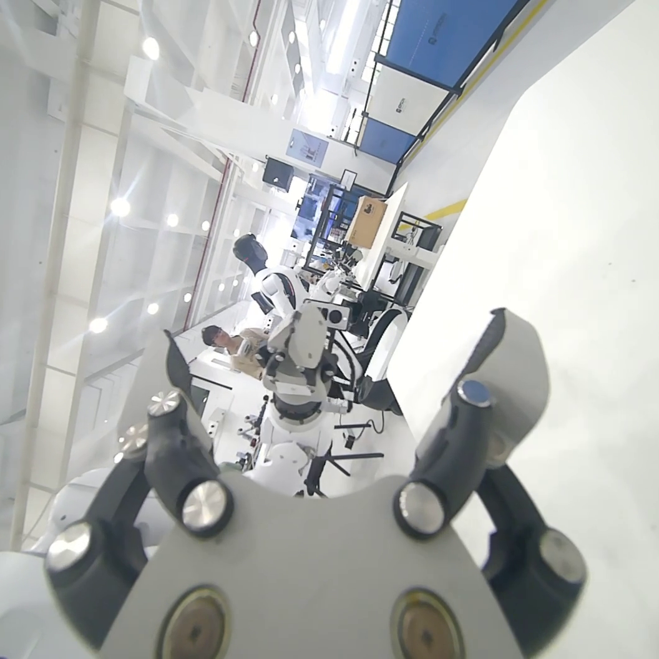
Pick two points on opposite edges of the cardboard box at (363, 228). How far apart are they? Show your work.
Actual span ≈ 33.4 cm
Opposite edges: (357, 246), (374, 198)
Span in the image = √((374 - 357)² + (246 - 198)²) = 51 px
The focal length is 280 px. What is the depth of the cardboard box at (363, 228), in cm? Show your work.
Distance = focal length × actual span / span in the image = 280 × 33.4 / 51 = 183.4 cm
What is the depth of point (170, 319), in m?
4.865
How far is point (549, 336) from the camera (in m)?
0.256
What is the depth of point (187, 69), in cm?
335.0
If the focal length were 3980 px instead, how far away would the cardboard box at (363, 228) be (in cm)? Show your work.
Distance = focal length × actual span / span in the image = 3980 × 33.4 / 51 = 2606.5 cm
